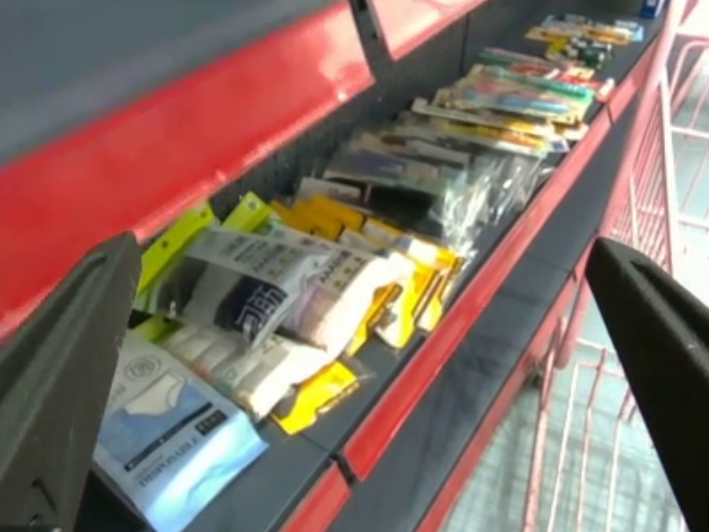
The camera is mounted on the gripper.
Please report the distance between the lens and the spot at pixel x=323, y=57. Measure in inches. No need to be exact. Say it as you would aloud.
Ten inches.
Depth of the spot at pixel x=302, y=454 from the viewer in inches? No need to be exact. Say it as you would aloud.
Twenty-one inches.
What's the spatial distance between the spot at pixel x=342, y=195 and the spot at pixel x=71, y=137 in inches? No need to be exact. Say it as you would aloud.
Twenty-four inches.
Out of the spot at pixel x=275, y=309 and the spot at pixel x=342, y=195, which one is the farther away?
The spot at pixel x=342, y=195.
